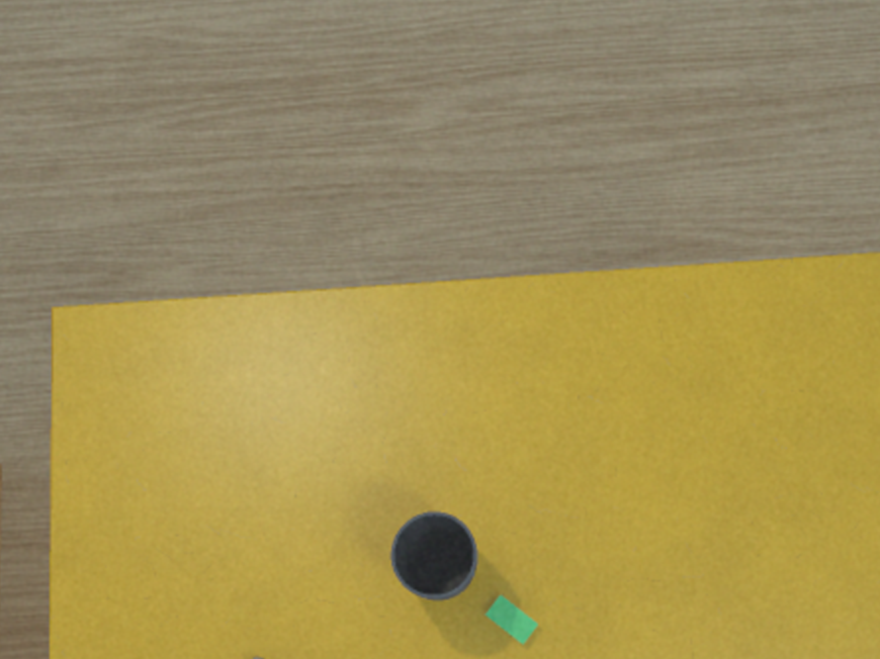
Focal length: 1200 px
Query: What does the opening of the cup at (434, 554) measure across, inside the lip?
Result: 0.054 m
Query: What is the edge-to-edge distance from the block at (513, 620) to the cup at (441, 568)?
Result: 0.023 m
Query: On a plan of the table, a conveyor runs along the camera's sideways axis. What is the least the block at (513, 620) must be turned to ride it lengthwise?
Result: 38 deg
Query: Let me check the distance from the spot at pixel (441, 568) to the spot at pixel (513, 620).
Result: 0.065 m
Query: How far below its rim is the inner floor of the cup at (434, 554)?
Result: 0.087 m
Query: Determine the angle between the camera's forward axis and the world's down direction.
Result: 15 deg
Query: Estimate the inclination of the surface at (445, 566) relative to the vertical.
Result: 90 deg
